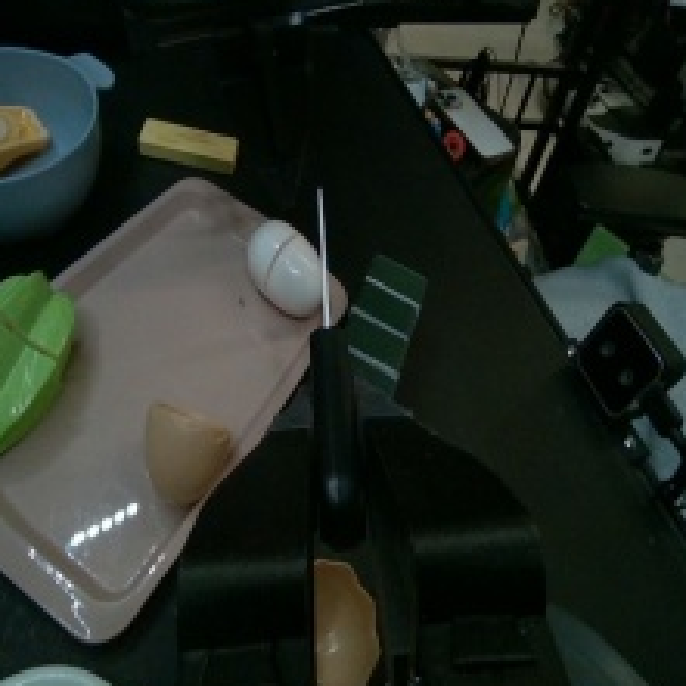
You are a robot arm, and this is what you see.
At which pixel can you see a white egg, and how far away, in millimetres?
(293,262), 344 mm
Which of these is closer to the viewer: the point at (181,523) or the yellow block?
The point at (181,523)
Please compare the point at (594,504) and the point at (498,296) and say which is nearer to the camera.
The point at (594,504)
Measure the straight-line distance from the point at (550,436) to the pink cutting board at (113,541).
Approx. 298 mm
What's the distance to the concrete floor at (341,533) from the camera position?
No concrete floor in this image
